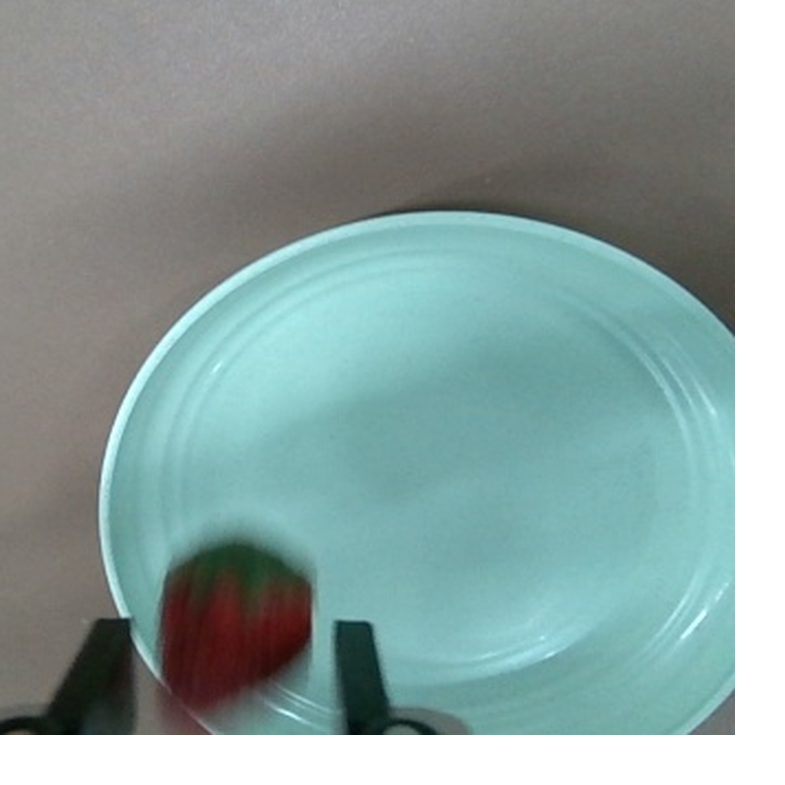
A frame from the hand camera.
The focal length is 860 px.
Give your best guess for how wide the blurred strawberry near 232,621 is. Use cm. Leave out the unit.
5
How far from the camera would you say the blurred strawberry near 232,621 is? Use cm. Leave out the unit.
23
